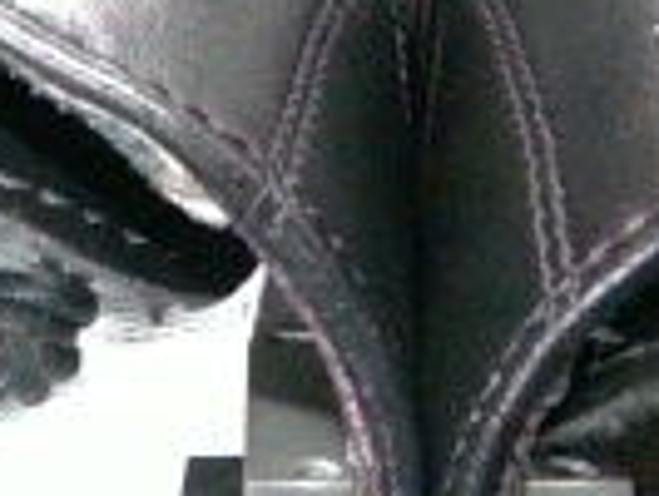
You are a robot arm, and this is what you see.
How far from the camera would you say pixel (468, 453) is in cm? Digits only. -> 7.8
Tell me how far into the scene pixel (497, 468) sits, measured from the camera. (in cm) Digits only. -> 7.7
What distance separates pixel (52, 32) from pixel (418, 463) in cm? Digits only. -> 4.1
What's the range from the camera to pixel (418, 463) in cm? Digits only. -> 8.1
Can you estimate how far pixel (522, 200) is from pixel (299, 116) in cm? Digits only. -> 1.9
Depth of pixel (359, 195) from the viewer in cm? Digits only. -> 9.0
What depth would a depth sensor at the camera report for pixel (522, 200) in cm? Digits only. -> 8.6
